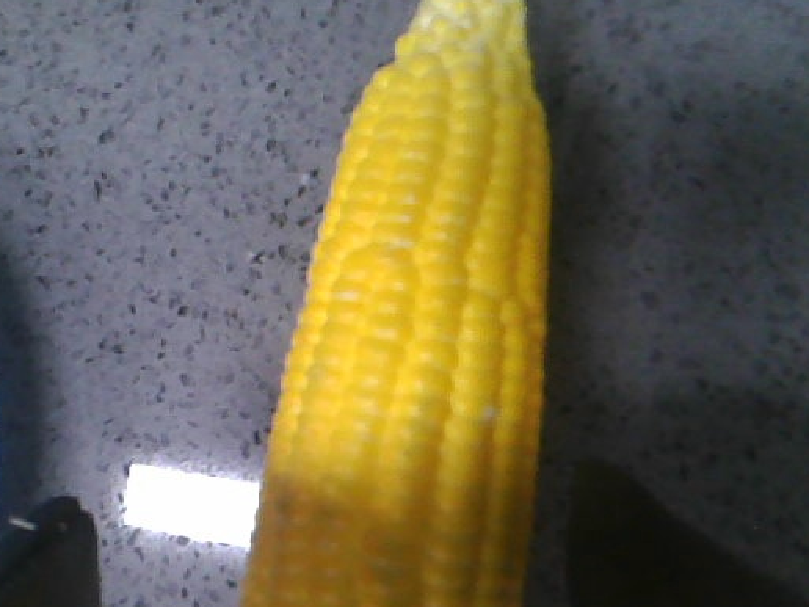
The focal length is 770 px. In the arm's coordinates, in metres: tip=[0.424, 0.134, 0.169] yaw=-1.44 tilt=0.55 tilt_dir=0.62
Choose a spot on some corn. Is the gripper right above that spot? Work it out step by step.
Corn: at (381, 601)
Going straight down, the gripper lands at: (349, 544)
Gap right in the picture: about 0.005 m
Gap up in the picture: about -0.008 m
Picture right, in the arm's axes = (cos(yaw), sin(yaw)) = (cos(-1.44), sin(-1.44)) = (0.130, -0.991)
Picture up, in the arm's axes = (-sin(yaw), cos(yaw)) = (0.991, 0.130)
Move = gap right * picture right + gap up * picture up = 0.005 * (0.130, -0.991) + (-0.008) * (0.991, 0.130) = (-0.007, -0.006) m
Goal = tip + move = (0.424, 0.134) + (-0.007, -0.006) = (0.417, 0.128) m
Distance to move = sqrt((-0.007)^2 + (-0.006)^2) = 0.009 m
Lined up (within 0.02 m)? 0.009 < 0.02, so yes
